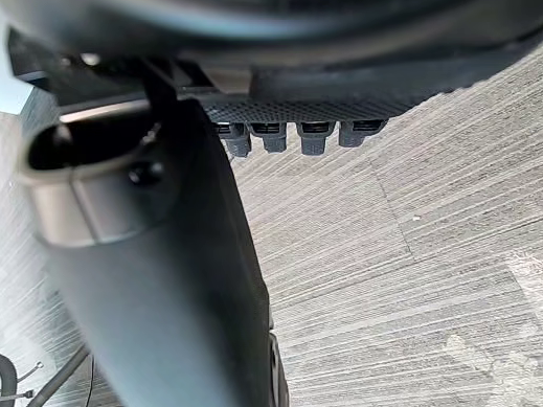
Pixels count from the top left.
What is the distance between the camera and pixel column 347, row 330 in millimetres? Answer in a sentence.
The estimated depth of pixel column 347, row 330 from the camera is 686 millimetres.
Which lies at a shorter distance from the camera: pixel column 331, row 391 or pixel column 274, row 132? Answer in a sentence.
Looking at pixel column 331, row 391 and pixel column 274, row 132, what sits nearer the lens is pixel column 274, row 132.
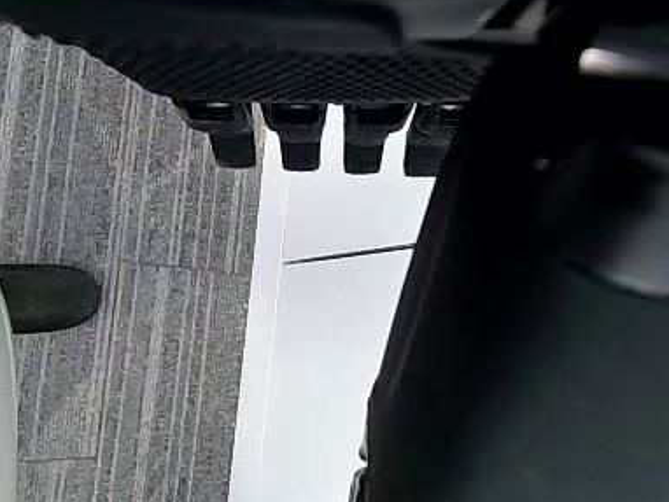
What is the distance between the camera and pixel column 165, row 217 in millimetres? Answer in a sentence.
The estimated depth of pixel column 165, row 217 from the camera is 593 millimetres.
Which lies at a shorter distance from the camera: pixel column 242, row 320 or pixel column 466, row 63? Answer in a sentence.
Looking at pixel column 242, row 320 and pixel column 466, row 63, what sits nearer the lens is pixel column 466, row 63.
